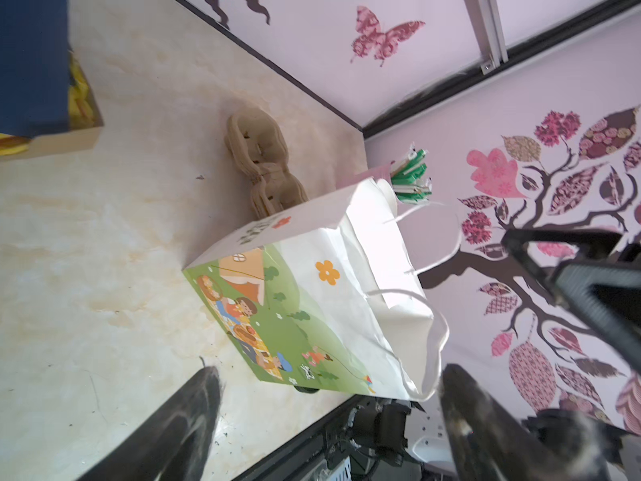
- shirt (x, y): no shirt in view
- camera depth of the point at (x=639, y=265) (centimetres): 13.4
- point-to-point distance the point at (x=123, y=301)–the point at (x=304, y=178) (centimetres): 41.2
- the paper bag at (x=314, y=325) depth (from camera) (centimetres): 29.4
